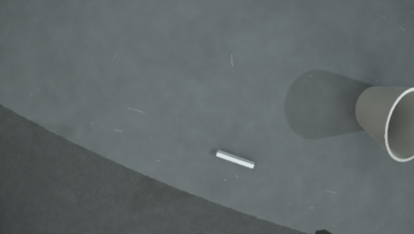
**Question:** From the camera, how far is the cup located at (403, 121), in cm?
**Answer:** 25.1 centimetres

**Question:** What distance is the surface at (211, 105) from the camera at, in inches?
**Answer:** 11.1 inches

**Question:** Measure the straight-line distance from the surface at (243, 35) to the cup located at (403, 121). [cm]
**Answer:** 22.2 centimetres

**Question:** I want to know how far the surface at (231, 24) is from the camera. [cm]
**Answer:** 25.9 centimetres

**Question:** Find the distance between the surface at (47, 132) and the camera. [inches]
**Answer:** 43.8 inches

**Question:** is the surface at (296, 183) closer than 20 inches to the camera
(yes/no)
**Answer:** Yes

